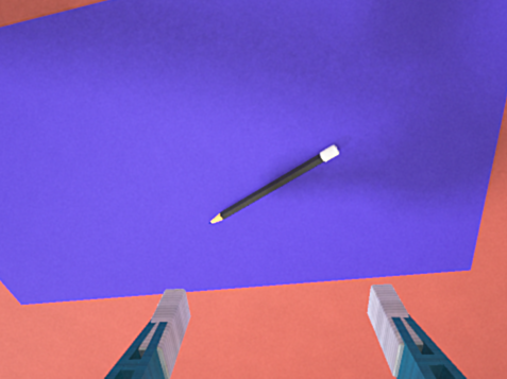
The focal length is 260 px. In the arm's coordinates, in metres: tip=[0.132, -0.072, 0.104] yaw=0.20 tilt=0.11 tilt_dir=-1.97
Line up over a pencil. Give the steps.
Pencil: at (277, 183)
Where the gripper would land: (282, 186)
Error right in the picture ~ -0.004 m
Error up in the picture ~ 0.004 m
Picture right, in the arm's axes = (cos(yaw), sin(yaw)) = (cos(0.20), sin(0.20)) = (0.980, 0.199)
Picture up, in the arm's axes = (-sin(yaw), cos(yaw)) = (-0.199, 0.980)
Move = error right * picture right + error up * picture up = -0.004 * (0.980, 0.199) + 0.004 * (-0.199, 0.980) = (-0.005, 0.003) m
Goal = tip + move = (0.132, -0.072) + (-0.005, 0.003) = (0.127, -0.069) m
Distance to move = sqrt((-0.005)**2 + 0.003**2) = 0.006 m
Already lined up (within 0.02 m)? 0.006 < 0.02, so yes
